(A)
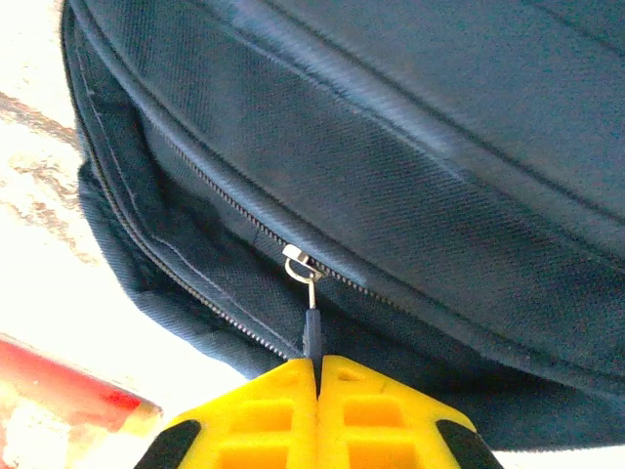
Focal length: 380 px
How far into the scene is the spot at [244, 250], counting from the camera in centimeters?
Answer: Around 12.7 centimeters.
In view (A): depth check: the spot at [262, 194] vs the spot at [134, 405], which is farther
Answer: It's the spot at [134, 405].
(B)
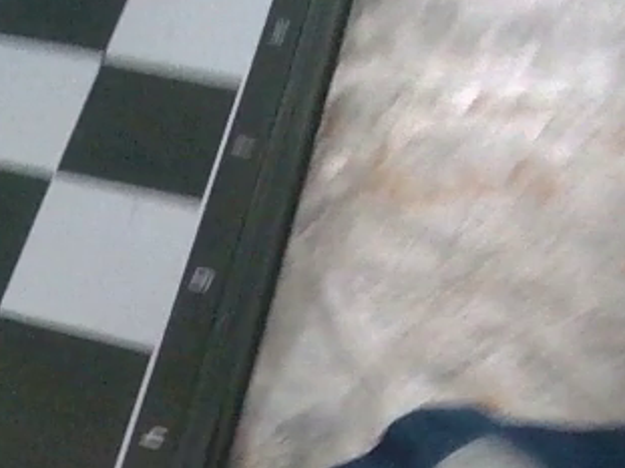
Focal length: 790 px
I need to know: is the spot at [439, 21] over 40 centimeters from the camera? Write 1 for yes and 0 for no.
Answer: 0
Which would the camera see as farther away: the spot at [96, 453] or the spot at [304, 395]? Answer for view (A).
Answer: It would be the spot at [96, 453].
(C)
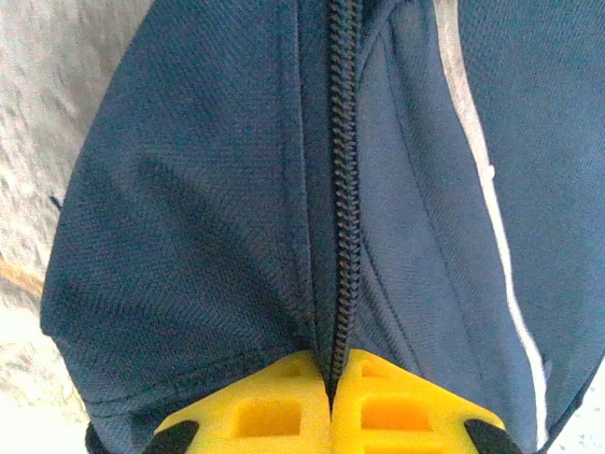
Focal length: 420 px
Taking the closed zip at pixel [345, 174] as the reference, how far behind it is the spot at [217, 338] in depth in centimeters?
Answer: 2.3 centimeters, approximately.
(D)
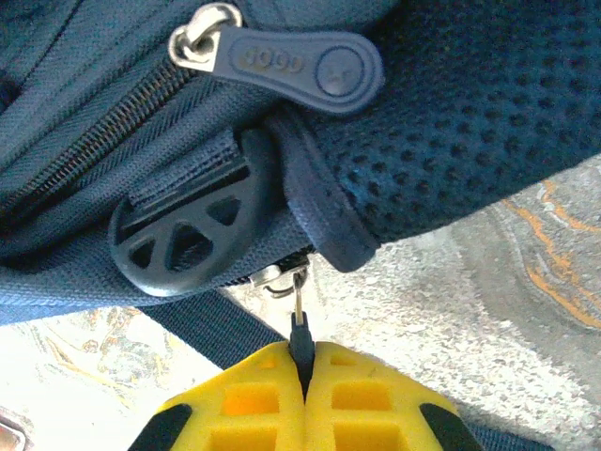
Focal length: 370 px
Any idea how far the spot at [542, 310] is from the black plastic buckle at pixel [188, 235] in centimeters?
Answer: It comes to 11.5 centimeters.
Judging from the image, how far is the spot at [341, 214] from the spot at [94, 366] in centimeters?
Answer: I get 16.0 centimeters.
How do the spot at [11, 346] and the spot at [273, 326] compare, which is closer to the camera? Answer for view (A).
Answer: Looks like the spot at [273, 326].
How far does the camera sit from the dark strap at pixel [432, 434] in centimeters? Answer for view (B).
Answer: Its depth is about 20.9 centimeters.
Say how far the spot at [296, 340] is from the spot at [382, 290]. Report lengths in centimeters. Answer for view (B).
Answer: roughly 2.9 centimeters
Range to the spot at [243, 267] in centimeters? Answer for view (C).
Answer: 8.8 centimeters.
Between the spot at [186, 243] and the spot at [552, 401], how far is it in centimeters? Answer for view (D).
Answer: Somewhere around 12.7 centimeters.
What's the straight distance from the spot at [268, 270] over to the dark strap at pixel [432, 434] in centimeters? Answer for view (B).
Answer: About 6.3 centimeters apart.
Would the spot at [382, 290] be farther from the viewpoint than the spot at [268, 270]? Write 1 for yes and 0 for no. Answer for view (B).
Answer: 1
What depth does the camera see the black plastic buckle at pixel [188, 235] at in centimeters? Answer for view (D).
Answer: I'd say 8.1 centimeters.
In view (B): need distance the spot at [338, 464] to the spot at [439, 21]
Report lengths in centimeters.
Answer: The distance is about 15.6 centimeters.
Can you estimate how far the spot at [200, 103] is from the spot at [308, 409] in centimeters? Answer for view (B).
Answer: Around 8.7 centimeters, point to point.
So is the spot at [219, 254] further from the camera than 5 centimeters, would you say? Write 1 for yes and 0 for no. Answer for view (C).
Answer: 1
